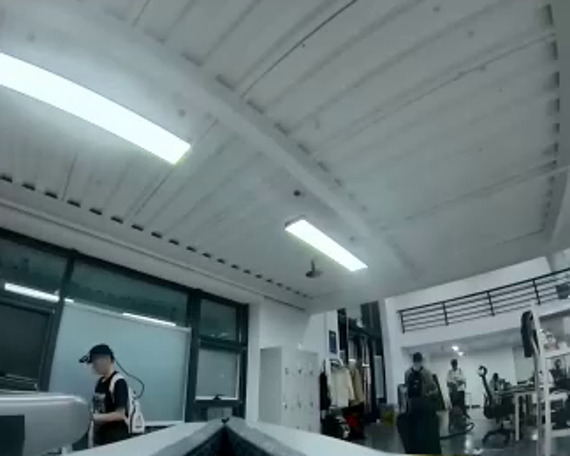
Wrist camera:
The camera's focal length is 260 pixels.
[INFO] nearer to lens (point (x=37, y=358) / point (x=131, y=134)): point (x=131, y=134)
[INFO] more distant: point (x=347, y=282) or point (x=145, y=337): point (x=347, y=282)
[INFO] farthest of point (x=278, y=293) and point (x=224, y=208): point (x=278, y=293)
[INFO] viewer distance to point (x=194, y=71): 1.31 meters
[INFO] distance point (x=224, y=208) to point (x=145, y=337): 1.76 meters
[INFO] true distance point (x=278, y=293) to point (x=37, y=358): 3.30 meters
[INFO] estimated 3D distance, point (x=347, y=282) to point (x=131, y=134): 3.57 meters
